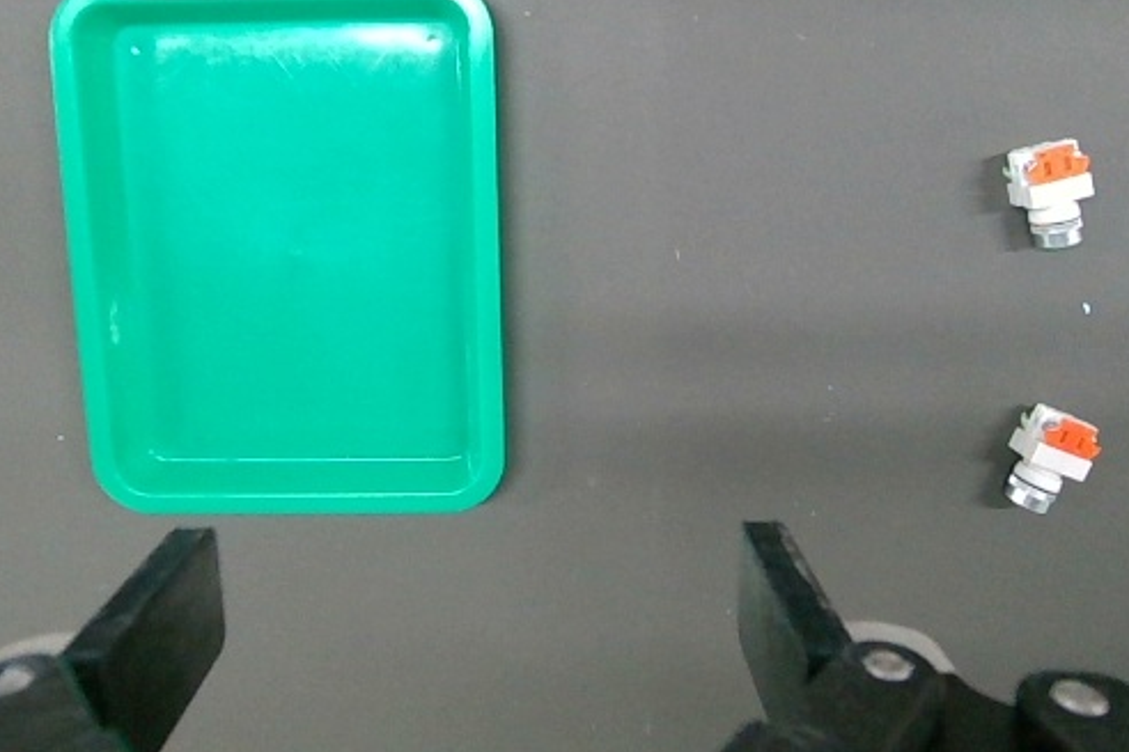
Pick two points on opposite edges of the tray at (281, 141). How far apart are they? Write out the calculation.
Real span ≈ 26.3 cm
Edge pixels: (68, 251), (497, 239)
Span in pixels = sqrt((497 - 68)^2 + (251 - 239)^2) = 429 px
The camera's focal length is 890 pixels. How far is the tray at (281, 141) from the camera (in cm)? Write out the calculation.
Depth = focal length * real span / span in pixels = 890 * 26.3 / 429 = 54.6 cm
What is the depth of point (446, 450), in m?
0.583
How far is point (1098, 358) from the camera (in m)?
0.568
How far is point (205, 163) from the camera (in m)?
0.559
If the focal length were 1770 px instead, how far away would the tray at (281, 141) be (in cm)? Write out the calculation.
Depth = focal length * real span / span in pixels = 1770 * 26.3 / 429 = 108.5 cm
